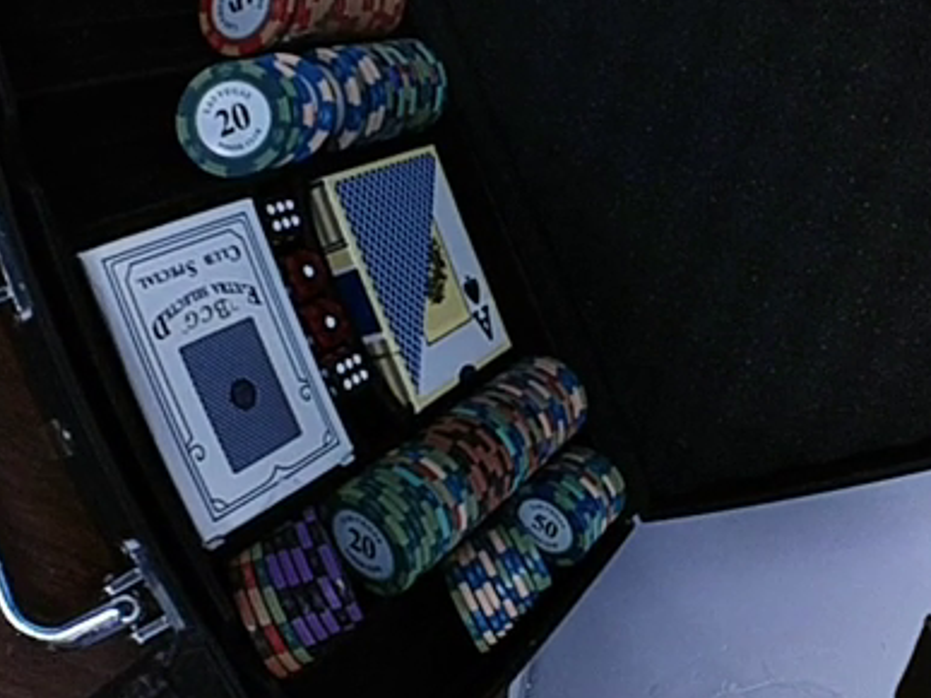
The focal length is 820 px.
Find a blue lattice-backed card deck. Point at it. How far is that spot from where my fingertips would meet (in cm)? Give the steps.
Where the fingertips would meet: at (569, 690), depth ~ 9.2 cm
Blue lattice-backed card deck: at (395, 241), depth ~ 29.9 cm
Ahead = object depth - fingertip depth = 29.9 - 9.2 = 20.7 cm
Right of the fingertips ~ -6.1 cm
Down from the fingertips ~ -5.9 cm
Distance = sqrt(ahead**2 + right**2 + down**2) = sqrt(20.7**2 + (-6.1)**2 + (-5.9)**2) = 22.4 cm
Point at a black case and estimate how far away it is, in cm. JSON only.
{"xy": [727, 140], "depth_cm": 30.7}
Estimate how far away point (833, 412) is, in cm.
31.6
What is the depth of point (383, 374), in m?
0.288
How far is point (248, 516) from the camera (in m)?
0.219
